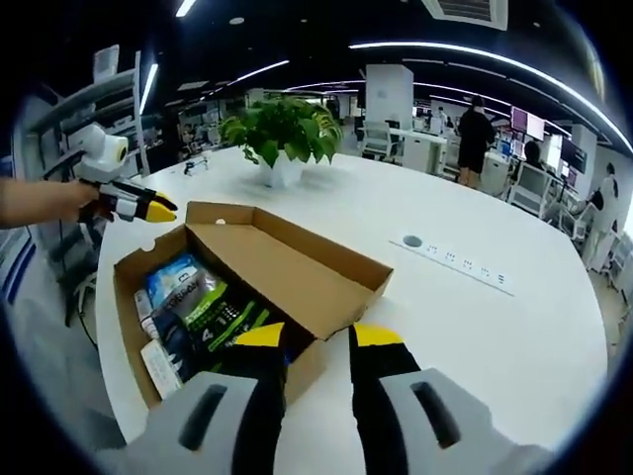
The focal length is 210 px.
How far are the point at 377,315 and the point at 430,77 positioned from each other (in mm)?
6618

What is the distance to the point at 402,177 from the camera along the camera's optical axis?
2.474 ft

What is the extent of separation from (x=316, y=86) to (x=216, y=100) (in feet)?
10.336

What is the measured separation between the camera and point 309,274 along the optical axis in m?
0.274

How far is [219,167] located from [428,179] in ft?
3.333

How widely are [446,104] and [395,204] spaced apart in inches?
240.17

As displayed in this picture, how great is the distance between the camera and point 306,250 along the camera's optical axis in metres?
0.344

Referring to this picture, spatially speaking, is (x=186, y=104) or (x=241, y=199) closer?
(x=241, y=199)

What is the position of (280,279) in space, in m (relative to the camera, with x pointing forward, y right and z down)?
(0.230, -0.042, 0.052)

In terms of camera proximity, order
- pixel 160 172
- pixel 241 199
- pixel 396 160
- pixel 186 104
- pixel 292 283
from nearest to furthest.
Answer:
pixel 292 283 < pixel 241 199 < pixel 160 172 < pixel 396 160 < pixel 186 104

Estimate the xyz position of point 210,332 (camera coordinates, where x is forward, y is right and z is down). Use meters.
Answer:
(0.176, -0.110, 0.101)

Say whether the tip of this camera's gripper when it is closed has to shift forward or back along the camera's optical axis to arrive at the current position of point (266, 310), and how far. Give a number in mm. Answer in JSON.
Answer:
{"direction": "forward", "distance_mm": 58}

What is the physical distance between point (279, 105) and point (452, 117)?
19.934 feet

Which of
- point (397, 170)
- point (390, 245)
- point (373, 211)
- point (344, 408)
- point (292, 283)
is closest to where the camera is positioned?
point (344, 408)

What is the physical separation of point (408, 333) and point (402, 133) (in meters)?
3.192

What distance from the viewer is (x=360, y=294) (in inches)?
10.09

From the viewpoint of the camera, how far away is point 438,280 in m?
0.303

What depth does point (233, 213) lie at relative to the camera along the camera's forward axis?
38.2 centimetres

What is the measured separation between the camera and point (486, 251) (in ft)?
1.163

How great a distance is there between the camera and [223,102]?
16.595ft

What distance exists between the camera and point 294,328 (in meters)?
0.164

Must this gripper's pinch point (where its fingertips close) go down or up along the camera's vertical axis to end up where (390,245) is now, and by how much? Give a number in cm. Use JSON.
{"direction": "up", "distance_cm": 3.2}

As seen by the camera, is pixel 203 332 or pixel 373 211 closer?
pixel 203 332

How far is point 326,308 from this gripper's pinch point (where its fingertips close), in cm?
7.4

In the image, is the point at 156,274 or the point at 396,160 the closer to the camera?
the point at 156,274

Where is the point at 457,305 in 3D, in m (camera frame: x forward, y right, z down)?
(0.256, 0.217, 0.111)

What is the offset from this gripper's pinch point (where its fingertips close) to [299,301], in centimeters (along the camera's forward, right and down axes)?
(6.8, -2.9, 1.1)
